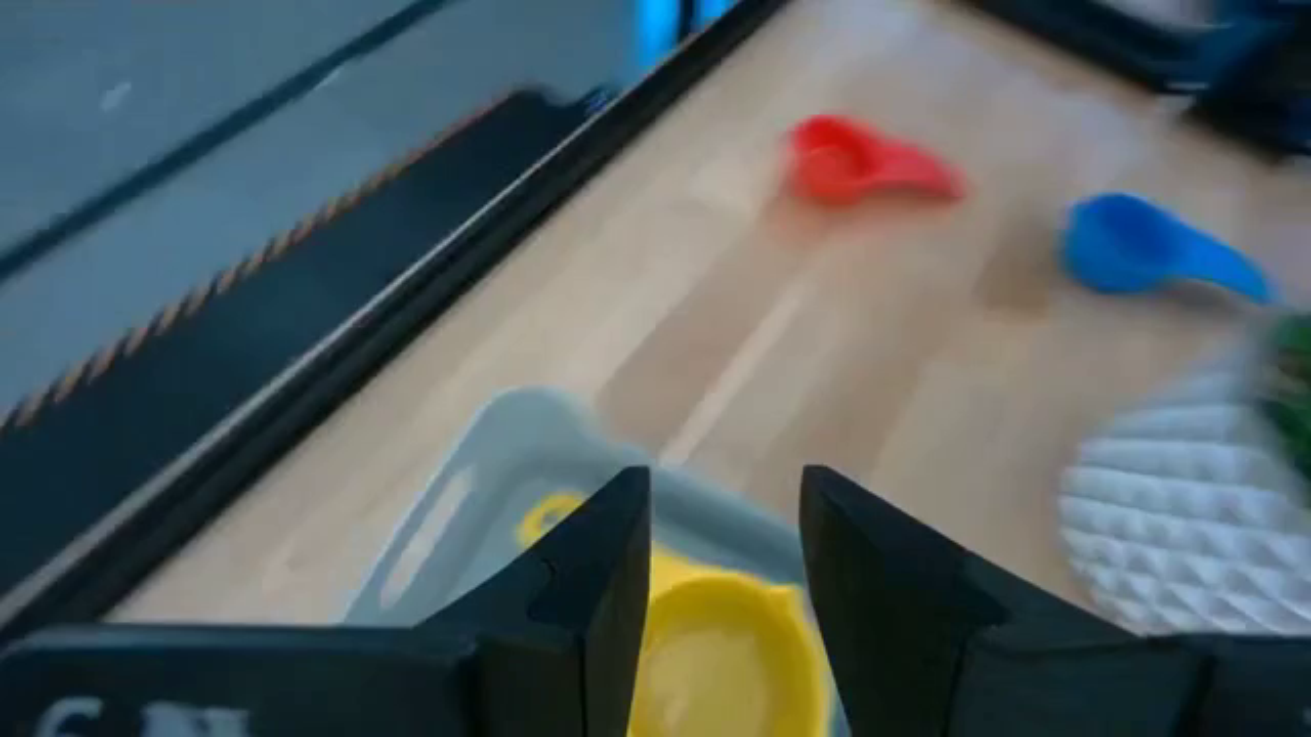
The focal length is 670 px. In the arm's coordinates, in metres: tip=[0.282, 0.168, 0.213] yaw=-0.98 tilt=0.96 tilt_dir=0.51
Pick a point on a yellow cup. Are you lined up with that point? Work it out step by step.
Yellow cup: pixel (730, 664)
Where the gripper would land, going straight down: (627, 701)
Gap right in the image: about 0.040 m
Gap up in the image: about 0.011 m
Image right, in the arm's axes = (cos(yaw), sin(yaw)) = (cos(-0.98), sin(-0.98)) = (0.557, -0.830)
Image up, in the arm's axes = (-sin(yaw), cos(yaw)) = (0.830, 0.557)
Move = gap right * image right + gap up * image up = 0.040 * (0.557, -0.830) + 0.011 * (0.830, 0.557) = (0.031, -0.027) m
New position = tip + move = (0.282, 0.168) + (0.031, -0.027) = (0.313, 0.141) m
Length of the move = sqrt(0.031^2 + (-0.027)^2) = 0.041 m
Lined up (within 0.02 m)? 0.041 >= 0.02, so no
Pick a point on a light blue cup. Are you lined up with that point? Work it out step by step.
Light blue cup: pixel (1135, 248)
Where the gripper would land, going straight down: (627, 701)
Gap right in the image: about 0.319 m
Gap up in the image: about 0.265 m
Image right, in the arm's axes = (cos(yaw), sin(yaw)) = (cos(-0.98), sin(-0.98)) = (0.557, -0.830)
Image up, in the arm's axes = (-sin(yaw), cos(yaw)) = (0.830, 0.557)
Move = gap right * image right + gap up * image up = 0.319 * (0.557, -0.830) + 0.265 * (0.830, 0.557) = (0.398, -0.117) m
New position = tip + move = (0.282, 0.168) + (0.398, -0.117) = (0.680, 0.051) m
Length of the move = sqrt(0.398^2 + (-0.117)^2) = 0.415 m
Lined up (within 0.02 m)? 0.415 >= 0.02, so no
